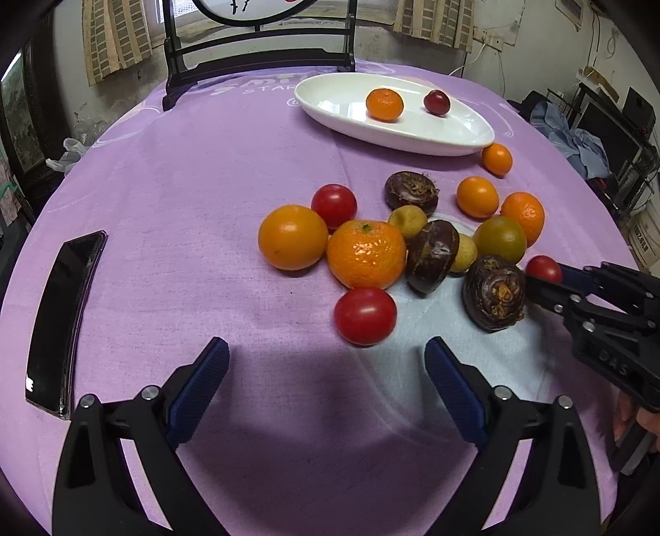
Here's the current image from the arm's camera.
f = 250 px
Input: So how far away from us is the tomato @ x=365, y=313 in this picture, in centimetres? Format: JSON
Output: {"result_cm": 11.3}
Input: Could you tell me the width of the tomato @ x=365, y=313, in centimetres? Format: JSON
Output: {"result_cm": 3.0}
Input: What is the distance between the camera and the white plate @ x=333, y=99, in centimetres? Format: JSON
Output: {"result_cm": 28.6}
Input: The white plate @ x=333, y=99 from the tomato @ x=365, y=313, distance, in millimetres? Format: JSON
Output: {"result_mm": 305}
